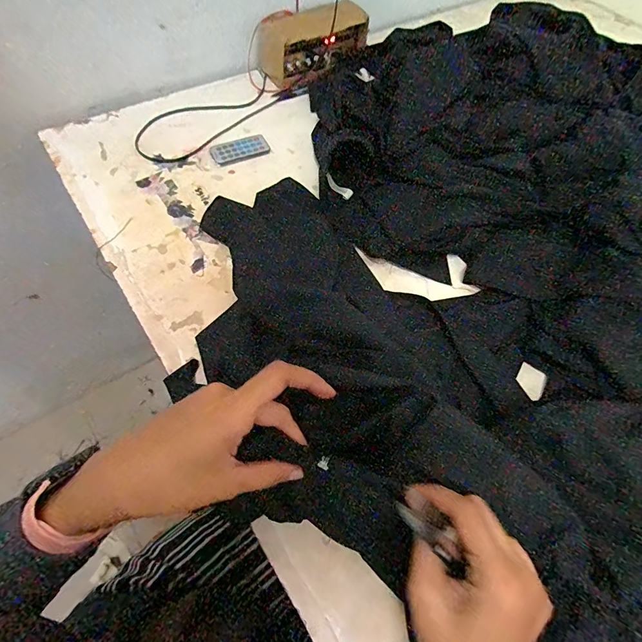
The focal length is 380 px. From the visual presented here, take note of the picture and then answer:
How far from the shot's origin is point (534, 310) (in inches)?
17.98

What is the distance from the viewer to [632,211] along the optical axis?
483 mm

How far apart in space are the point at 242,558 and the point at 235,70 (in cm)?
76.4

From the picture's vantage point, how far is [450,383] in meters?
0.431

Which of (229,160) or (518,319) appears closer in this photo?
(518,319)

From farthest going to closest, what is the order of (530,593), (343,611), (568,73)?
(568,73), (343,611), (530,593)

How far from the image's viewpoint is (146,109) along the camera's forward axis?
583mm

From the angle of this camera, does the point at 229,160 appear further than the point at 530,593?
Yes

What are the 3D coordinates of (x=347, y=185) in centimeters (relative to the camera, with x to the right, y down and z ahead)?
(3.6, -18.5, 52.1)

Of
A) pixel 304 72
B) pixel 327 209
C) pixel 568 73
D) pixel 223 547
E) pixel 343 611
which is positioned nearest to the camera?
pixel 343 611

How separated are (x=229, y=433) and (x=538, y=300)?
1.330 feet

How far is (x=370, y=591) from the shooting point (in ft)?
1.083

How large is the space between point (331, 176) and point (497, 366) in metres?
0.328

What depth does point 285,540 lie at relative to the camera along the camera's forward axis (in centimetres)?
33.9

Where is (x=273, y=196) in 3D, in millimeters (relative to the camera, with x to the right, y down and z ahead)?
(-64, -170, 517)

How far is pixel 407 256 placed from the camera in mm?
497

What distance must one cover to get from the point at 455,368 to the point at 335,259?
192mm

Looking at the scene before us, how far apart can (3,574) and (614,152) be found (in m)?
0.808

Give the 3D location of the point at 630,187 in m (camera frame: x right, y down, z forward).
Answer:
(0.406, -0.174, 0.498)

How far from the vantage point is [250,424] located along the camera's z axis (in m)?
0.241

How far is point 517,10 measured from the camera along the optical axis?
616 millimetres

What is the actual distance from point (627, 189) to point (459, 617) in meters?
0.544

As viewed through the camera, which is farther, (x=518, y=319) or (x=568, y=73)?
(x=568, y=73)
